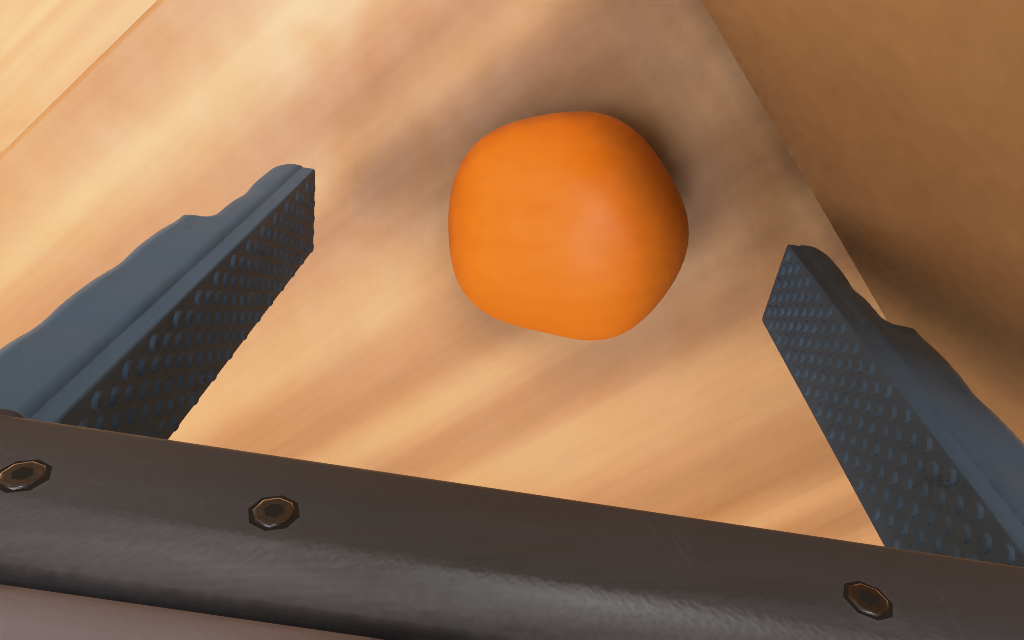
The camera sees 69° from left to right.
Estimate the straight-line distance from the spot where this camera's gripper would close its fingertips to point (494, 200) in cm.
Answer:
2.1

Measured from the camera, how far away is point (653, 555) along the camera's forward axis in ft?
0.244

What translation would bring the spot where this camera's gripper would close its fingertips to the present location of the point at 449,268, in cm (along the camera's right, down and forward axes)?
(-3.0, 0.3, 3.8)

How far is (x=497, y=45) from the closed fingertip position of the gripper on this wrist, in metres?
0.060

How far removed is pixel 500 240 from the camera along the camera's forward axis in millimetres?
196

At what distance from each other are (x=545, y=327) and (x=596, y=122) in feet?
0.188

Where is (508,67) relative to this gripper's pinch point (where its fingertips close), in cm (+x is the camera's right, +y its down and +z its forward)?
(-1.0, -5.3, 0.8)

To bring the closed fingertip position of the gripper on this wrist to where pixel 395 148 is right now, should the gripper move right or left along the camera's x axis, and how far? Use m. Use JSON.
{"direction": "left", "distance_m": 0.045}

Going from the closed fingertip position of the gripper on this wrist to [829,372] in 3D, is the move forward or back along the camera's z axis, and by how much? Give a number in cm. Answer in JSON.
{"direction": "back", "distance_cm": 4.2}

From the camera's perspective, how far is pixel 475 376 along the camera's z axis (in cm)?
26.4

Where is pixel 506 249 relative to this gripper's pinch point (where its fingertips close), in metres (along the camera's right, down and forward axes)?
(-0.011, 0.002, -0.011)

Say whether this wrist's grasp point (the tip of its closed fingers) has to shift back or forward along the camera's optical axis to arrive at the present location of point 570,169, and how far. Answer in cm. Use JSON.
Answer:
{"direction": "back", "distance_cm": 1.9}

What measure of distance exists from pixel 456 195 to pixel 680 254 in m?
0.063

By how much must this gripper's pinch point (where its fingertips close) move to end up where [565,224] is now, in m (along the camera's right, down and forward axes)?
(0.004, -0.004, -0.019)

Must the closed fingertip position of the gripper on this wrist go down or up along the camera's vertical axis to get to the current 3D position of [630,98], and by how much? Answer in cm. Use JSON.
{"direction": "up", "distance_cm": 4.4}

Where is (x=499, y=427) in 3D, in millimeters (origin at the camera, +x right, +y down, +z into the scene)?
(-5, 39, 274)

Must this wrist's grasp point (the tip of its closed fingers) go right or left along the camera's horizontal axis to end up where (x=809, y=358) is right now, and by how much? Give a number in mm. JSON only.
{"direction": "right", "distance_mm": 61}

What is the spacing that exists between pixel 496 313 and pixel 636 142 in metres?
0.061

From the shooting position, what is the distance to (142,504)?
70 millimetres

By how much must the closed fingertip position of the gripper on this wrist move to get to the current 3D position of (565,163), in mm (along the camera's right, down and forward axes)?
(4, -19, -18)
